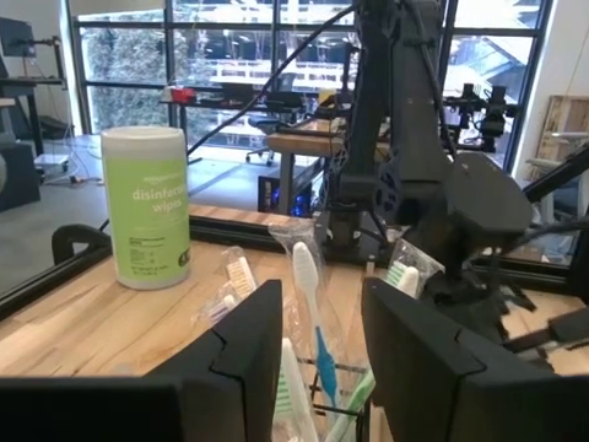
So how far is the spot at pixel column 146, row 130 from the spot at pixel column 260, row 262?
A: 0.40 m
B: 0.27 m
Answer:
B
Let me know the depth of the spot at pixel column 22, row 146.
A: 3.32 m
B: 1.94 m
Answer:
A
How far does the camera sit from the spot at pixel column 146, row 130?
A: 1.01 m
B: 0.53 m
Answer:
B
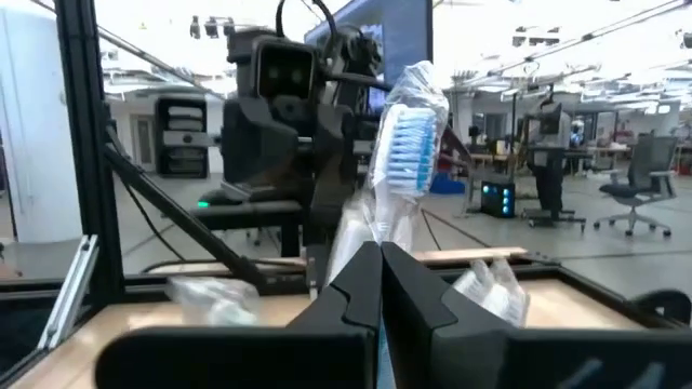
So how far is the spot at pixel column 170, row 357 from the spot at pixel column 561, row 26?
A: 8.66 m
B: 6.07 m
Answer:
B
Let me know the depth of the spot at pixel column 170, row 357.
A: 0.02 m
B: 0.04 m
Answer:
B
How far does the camera sit from the spot at pixel column 234, row 115?
A: 0.34 m
B: 0.24 m
Answer:
B
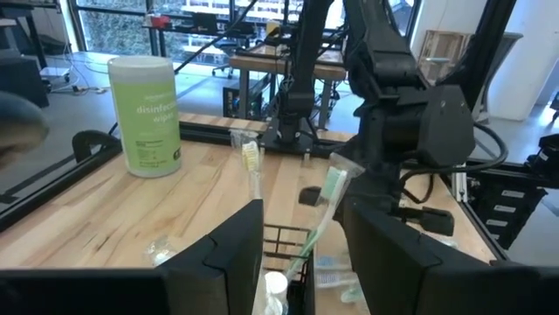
So how far is the spot at pixel column 60, row 257 from the spot at pixel column 74, row 29?
A: 8.08 m
B: 5.35 m
C: 3.55 m
Answer:
B
Let me know the depth of the spot at pixel column 81, row 90.
A: 6.34 m
B: 3.66 m
C: 2.12 m
D: 10.96 m
Answer:
B
How far does the camera sit from the spot at pixel column 74, row 29?
A: 0.93 m
B: 2.00 m
C: 4.32 m
D: 0.43 m
Answer:
C
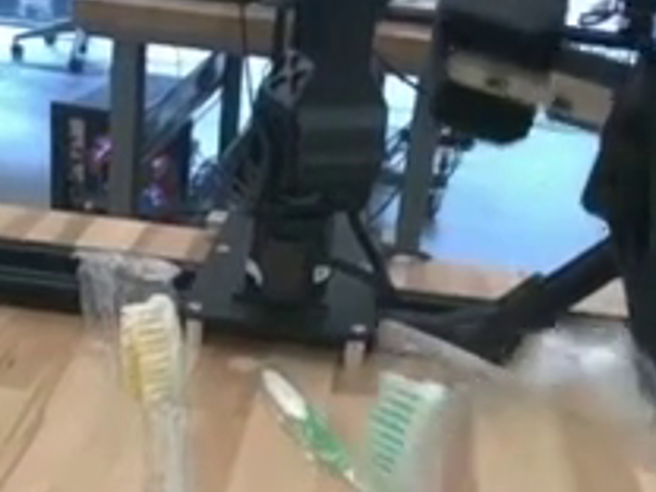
So how far is the spot at pixel column 616, row 474 from the spot at pixel column 1, row 250?
A: 0.84 m
B: 0.46 m
Answer:
B
Let me know the depth of the spot at pixel column 616, row 474.
A: 0.85 m
B: 0.40 m
C: 0.58 m
Answer:
C
How far does the camera sit from the spot at pixel column 187, row 285?
A: 0.72 m
B: 1.08 m
Answer:
A
